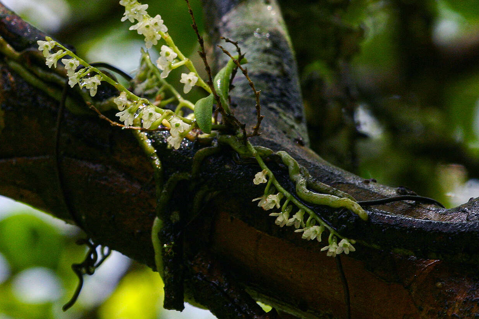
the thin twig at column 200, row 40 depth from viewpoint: 30.9cm
